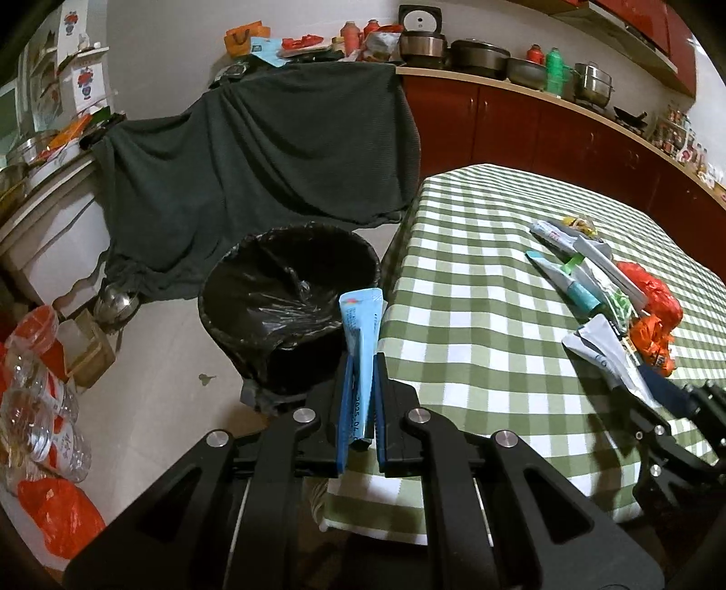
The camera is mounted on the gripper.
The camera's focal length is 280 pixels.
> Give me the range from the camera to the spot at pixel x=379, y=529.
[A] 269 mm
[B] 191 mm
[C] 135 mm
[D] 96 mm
[D] 96 mm
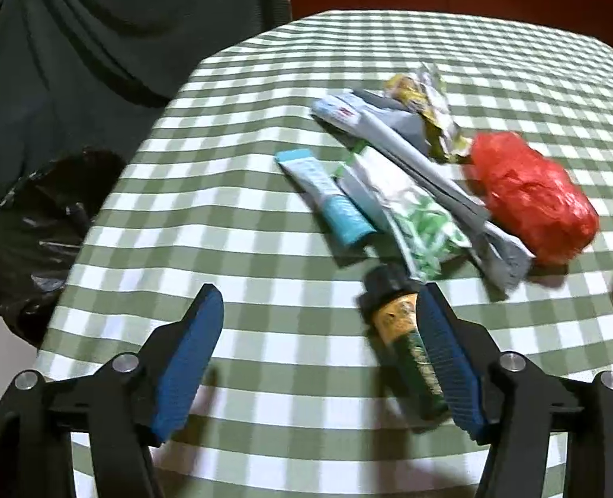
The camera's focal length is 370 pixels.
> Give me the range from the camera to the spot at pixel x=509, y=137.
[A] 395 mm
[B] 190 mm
[B] 190 mm
